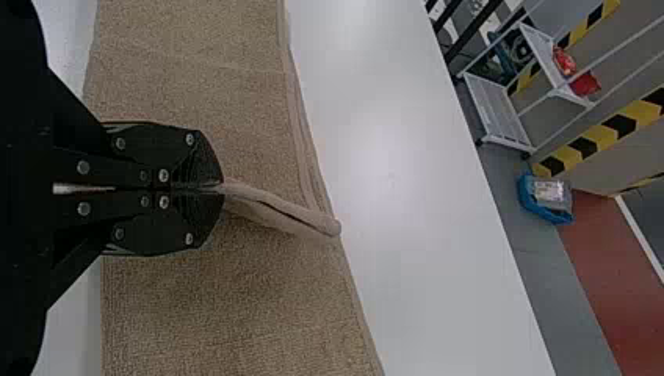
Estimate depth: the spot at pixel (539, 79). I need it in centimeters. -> approximately 217.5 centimeters
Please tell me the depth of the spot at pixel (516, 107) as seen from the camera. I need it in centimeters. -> approximately 230.7 centimeters
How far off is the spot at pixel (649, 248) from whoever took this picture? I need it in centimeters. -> approximately 225.6 centimeters
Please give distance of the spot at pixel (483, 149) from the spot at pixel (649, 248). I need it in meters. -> approximately 1.402 meters
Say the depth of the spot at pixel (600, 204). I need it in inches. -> approximately 90.5 inches
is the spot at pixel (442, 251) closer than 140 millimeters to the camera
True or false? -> false
